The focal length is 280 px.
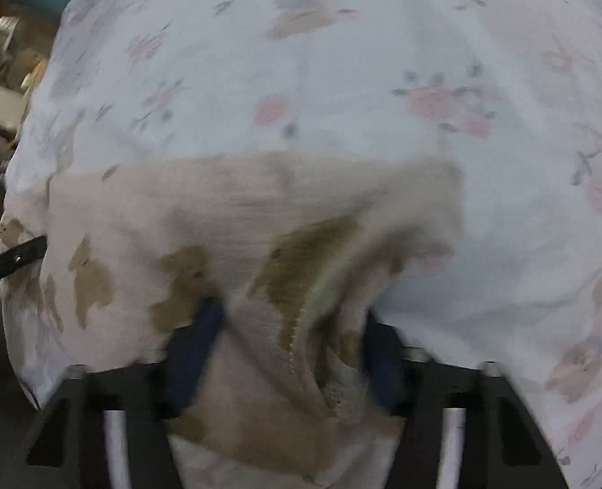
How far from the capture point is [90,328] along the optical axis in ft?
0.455

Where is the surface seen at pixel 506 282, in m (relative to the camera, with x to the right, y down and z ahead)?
(0.085, 0.016, 0.090)

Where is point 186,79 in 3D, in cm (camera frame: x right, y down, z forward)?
(-6.9, -10.1, 13.6)

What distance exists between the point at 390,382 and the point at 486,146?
0.102m

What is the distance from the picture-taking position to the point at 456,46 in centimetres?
9.8

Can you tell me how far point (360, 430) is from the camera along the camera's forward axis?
0.092 m

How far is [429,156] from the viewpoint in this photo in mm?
103

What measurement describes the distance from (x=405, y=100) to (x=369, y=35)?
0.045 m

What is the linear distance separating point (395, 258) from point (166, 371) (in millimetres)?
87

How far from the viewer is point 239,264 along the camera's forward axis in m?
0.110

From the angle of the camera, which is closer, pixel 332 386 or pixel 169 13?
pixel 332 386

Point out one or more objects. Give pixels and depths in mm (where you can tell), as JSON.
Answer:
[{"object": "pants", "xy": [205, 205]}, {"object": "white floral bedsheet", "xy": [384, 71], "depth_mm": 107}]

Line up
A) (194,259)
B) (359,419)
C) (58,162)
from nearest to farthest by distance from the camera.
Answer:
1. (359,419)
2. (194,259)
3. (58,162)

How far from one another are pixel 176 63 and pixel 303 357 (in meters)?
0.186

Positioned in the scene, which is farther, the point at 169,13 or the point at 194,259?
the point at 169,13

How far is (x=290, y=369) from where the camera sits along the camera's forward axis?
0.324 ft

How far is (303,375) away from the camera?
0.097 metres

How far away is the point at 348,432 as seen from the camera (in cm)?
9.3
